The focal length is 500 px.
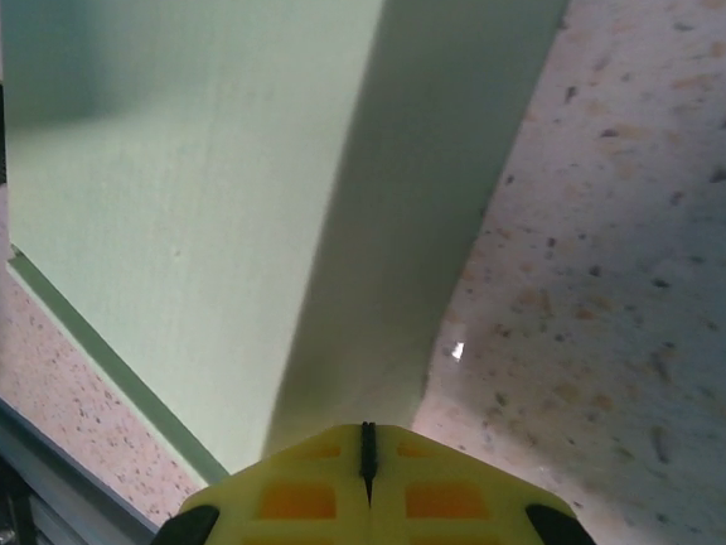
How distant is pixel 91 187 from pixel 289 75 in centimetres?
6.1

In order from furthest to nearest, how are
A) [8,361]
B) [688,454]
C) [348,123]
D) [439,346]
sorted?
[8,361] > [439,346] > [688,454] > [348,123]

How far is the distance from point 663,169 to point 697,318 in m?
0.02

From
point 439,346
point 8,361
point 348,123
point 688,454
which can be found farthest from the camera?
point 8,361

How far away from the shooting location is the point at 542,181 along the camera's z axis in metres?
0.09

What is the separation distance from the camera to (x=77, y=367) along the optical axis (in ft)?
0.74

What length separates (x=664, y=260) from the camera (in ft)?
0.25

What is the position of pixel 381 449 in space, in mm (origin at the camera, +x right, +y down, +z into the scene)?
(3, 28, 79)

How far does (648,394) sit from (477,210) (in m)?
0.04

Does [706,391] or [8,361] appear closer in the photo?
[706,391]

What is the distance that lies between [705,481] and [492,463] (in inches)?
1.47

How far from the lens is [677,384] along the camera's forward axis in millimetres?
79

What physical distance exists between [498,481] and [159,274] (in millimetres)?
67

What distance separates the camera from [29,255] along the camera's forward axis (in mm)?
128

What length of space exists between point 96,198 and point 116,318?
0.03m

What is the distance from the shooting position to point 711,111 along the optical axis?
0.227ft

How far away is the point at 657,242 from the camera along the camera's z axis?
7.7cm

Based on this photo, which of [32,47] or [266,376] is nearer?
[266,376]

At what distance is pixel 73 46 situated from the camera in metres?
0.10

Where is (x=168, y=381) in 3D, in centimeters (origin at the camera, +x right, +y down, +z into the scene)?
(-3.8, 2.1, 9.7)

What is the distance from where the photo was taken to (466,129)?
74mm

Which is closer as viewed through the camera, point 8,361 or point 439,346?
point 439,346

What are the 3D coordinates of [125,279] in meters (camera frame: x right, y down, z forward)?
(-0.048, 0.001, 0.100)
